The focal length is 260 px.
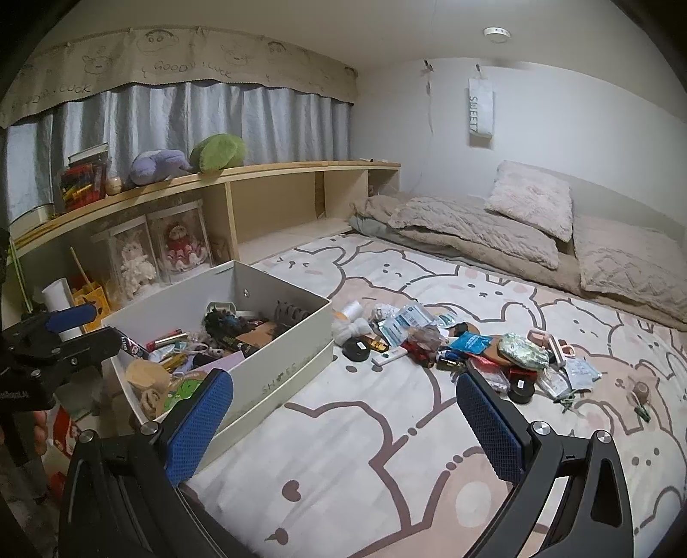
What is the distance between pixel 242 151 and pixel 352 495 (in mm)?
774

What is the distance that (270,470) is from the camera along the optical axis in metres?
0.258

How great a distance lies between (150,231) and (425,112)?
4.423 ft

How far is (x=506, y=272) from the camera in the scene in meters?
0.798

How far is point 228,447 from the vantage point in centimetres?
27.6

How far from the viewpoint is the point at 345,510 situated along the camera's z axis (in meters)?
0.220

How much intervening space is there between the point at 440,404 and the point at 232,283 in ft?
1.511

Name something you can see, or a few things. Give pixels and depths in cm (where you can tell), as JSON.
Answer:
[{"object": "box", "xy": [275, 374], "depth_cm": 32.7}, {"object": "blanket", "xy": [481, 223], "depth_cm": 86.5}, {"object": "small tape roll", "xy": [640, 391]}, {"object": "wooden shelf", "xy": [275, 172], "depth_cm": 72.0}]

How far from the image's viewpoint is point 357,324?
0.501 m

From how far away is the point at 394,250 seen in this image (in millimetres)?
932

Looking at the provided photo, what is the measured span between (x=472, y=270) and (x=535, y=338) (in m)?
0.405

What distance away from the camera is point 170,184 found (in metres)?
0.476

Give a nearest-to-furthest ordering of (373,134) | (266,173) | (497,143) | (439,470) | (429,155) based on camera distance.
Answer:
1. (439,470)
2. (266,173)
3. (497,143)
4. (429,155)
5. (373,134)

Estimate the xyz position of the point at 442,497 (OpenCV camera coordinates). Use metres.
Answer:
(0.110, 0.230, 0.224)

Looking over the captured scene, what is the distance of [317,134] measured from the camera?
1.172m

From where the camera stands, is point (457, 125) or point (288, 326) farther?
point (457, 125)

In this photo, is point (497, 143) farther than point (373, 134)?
No

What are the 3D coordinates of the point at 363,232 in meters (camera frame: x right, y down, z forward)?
(0.074, -0.262, 1.083)
